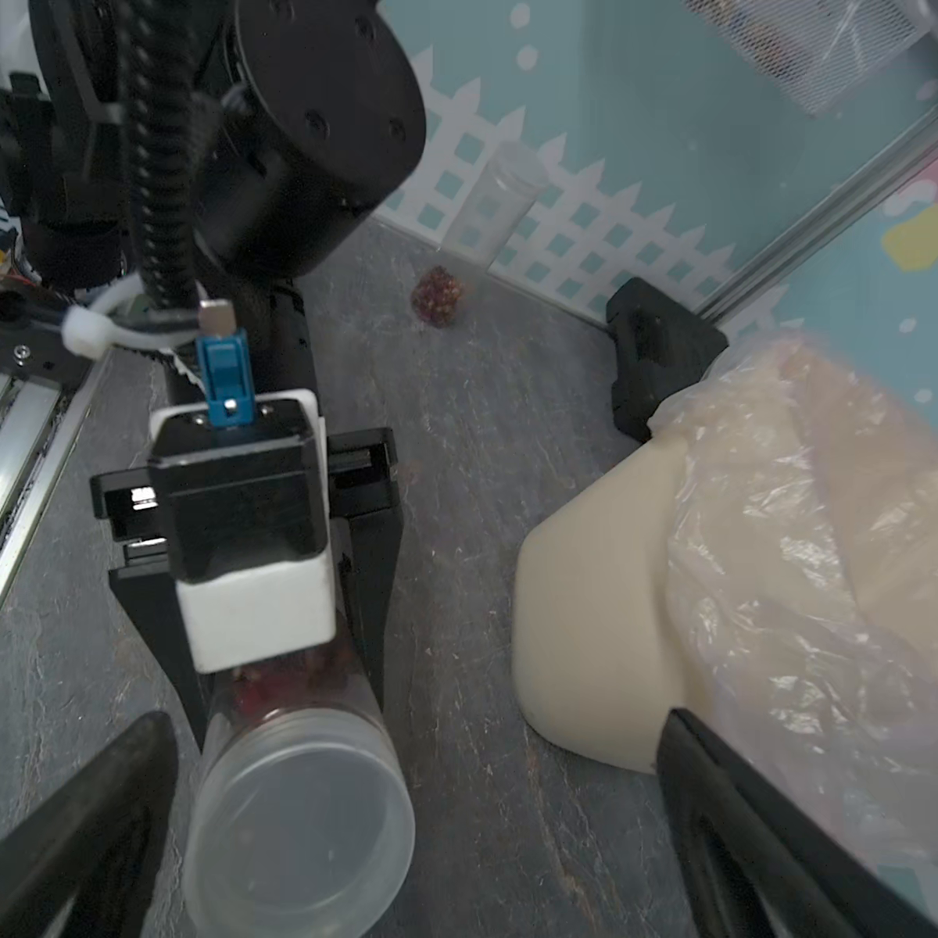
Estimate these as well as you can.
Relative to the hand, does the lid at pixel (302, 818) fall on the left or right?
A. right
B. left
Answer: B
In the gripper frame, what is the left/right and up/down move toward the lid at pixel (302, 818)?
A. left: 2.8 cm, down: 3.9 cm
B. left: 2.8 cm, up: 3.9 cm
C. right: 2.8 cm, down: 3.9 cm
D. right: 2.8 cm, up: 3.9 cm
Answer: A
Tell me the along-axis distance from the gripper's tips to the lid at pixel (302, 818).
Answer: 1.2 cm
